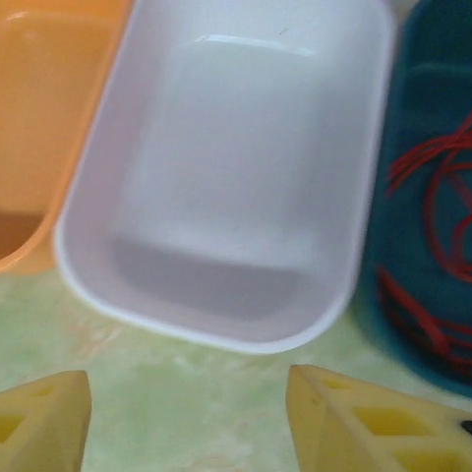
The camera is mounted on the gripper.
Question: How should I move — left/right, up/down — so the gripper aims at the dark teal tray at x=416, y=119 in inches?
Answer: Right: 6.6in; up: 1.3in.

Question: depth from camera for the dark teal tray at x=416, y=119
Report lengths in inches.
Answer: 10.8in.

